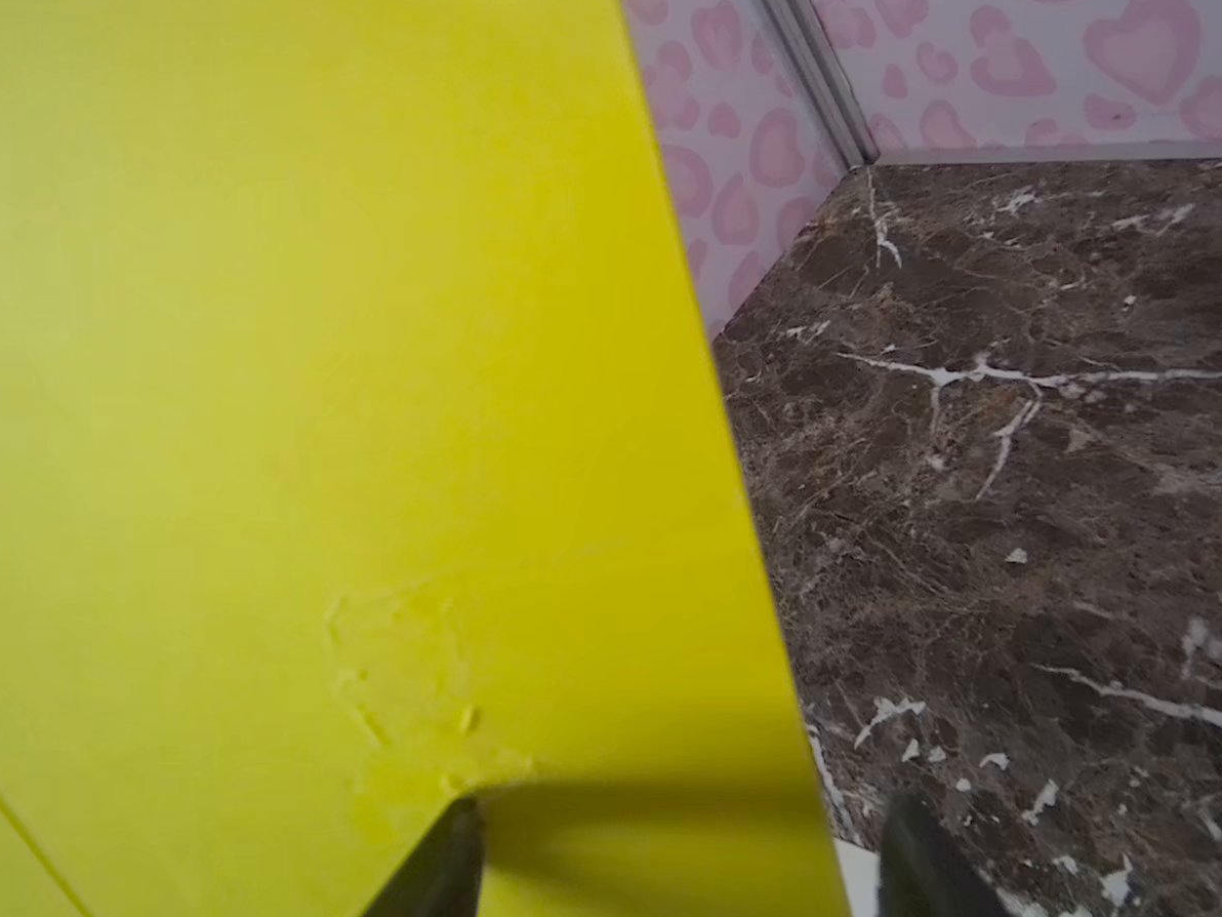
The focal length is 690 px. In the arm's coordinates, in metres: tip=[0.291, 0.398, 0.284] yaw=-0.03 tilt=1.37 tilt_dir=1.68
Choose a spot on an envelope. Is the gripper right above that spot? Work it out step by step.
Envelope: pixel (178, 306)
Going straight down, the gripper lands at: (679, 836)
Error right in the picture ≈ -0.001 m
Error up in the picture ≈ 0.018 m
Picture right, in the arm's axes = (cos(yaw), sin(yaw)) = (cos(-0.03), sin(-0.03)) = (1.000, -0.030)
Picture up, in the arm's axes = (-sin(yaw), cos(yaw)) = (0.030, 1.000)
Move = error right × picture right + error up × picture up = -0.001 × (1.000, -0.030) + 0.018 × (0.030, 1.000) = (0.000, 0.018) m
New position = tip + move = (0.291, 0.398) + (0.000, 0.018) = (0.291, 0.416) m
Length of the move = √(0.000² + 0.018²) = 0.018 m
Lined up (within 0.02 m)? 0.018 < 0.02, so yes
